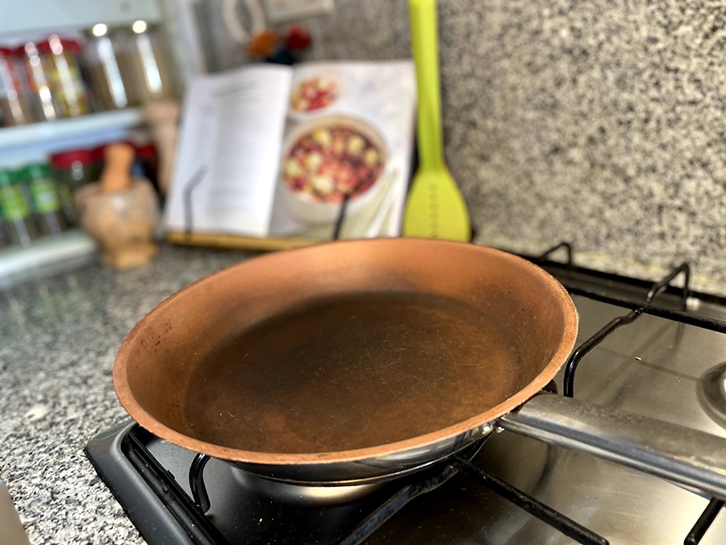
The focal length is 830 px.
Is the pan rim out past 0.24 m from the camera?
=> Yes.
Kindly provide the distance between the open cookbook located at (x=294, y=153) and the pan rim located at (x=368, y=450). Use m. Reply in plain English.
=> Straight-line distance, the open cookbook located at (x=294, y=153) to the pan rim located at (x=368, y=450): 0.592 m.
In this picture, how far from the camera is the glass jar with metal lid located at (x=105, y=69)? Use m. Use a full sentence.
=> The distance from the camera to the glass jar with metal lid located at (x=105, y=69) comes out to 1.285 m.
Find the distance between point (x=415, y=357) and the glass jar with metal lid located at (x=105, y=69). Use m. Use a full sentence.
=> Measured point to point, point (x=415, y=357) and the glass jar with metal lid located at (x=105, y=69) are 0.810 m apart.
